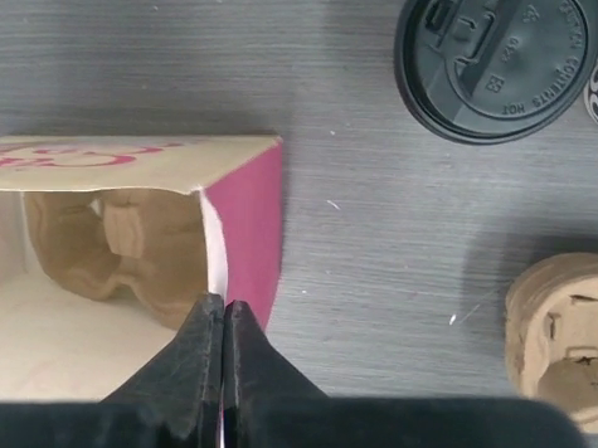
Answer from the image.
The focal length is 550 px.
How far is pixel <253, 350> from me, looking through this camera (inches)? 4.1 inches.
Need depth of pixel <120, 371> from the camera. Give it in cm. 26.8 centimeters.
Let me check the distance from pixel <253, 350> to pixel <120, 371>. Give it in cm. 19.2 centimeters.
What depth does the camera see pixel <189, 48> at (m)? 0.375 meters.
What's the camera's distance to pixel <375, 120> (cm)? 38.4 centimeters.
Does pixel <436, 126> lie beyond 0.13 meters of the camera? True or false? True.
